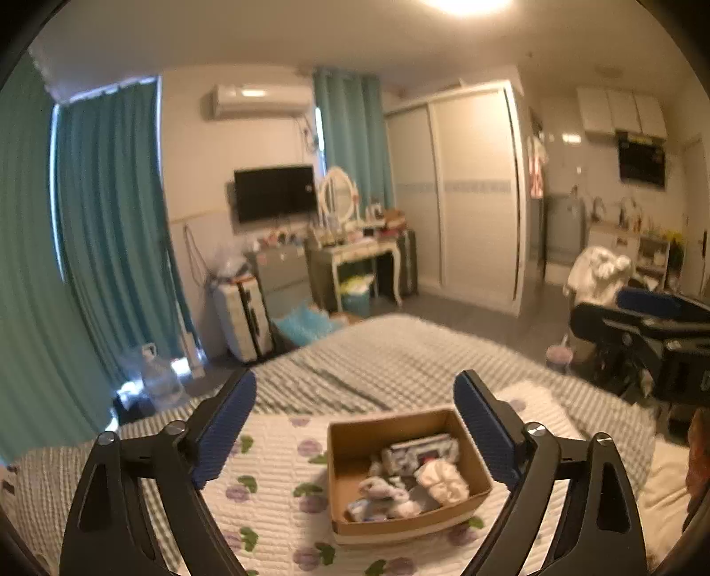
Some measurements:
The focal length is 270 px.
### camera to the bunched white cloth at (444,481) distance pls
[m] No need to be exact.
0.31 m

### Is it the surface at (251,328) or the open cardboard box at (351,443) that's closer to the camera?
The open cardboard box at (351,443)

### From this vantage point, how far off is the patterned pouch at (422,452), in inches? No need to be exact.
15 in

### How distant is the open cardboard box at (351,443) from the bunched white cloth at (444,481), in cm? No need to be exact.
18 cm

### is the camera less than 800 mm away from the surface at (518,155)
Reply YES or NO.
NO

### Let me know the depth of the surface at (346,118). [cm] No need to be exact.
229 cm

